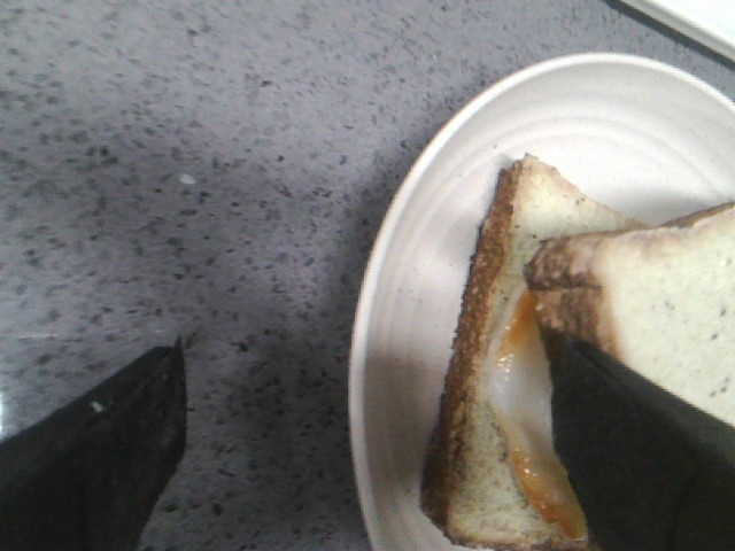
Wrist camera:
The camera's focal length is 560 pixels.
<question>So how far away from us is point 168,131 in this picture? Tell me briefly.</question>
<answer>About 14.6 centimetres from the camera.</answer>
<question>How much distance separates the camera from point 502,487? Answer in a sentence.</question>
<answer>Its depth is about 15.4 centimetres.</answer>
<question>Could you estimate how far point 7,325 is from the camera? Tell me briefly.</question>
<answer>12.7 centimetres, roughly.</answer>
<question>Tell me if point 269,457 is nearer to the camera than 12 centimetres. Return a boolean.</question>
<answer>False</answer>
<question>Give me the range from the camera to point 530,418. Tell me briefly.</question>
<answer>Close to 15.0 centimetres.</answer>
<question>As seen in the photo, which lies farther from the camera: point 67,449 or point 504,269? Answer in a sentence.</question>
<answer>Point 504,269 is the more distant one.</answer>
